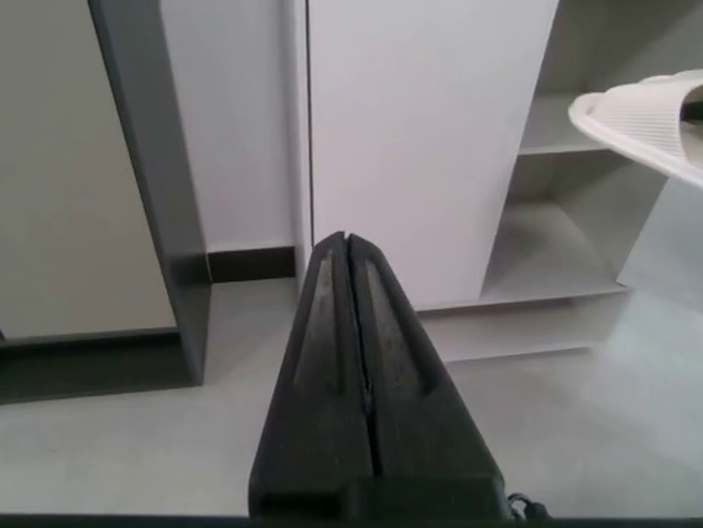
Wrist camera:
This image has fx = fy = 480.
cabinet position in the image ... (428, 147)
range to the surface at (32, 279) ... 62.4 cm.
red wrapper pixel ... Not in this picture.
